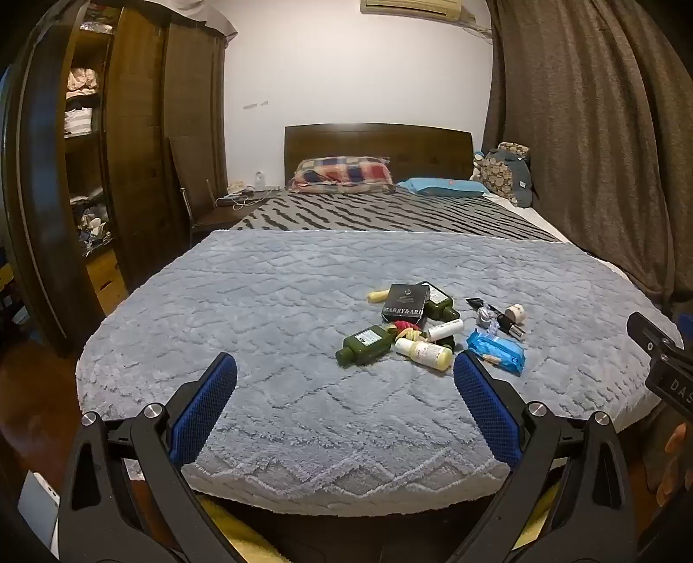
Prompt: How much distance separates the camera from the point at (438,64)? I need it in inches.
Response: 59.1 inches

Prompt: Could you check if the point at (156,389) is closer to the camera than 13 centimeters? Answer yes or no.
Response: no

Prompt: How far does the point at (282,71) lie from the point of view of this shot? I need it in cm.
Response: 157.4 centimeters

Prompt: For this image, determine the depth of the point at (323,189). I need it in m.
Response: 1.564 meters

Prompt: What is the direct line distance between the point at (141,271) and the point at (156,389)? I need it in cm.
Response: 119.7 centimeters

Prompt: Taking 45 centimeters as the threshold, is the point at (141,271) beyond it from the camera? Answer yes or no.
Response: yes

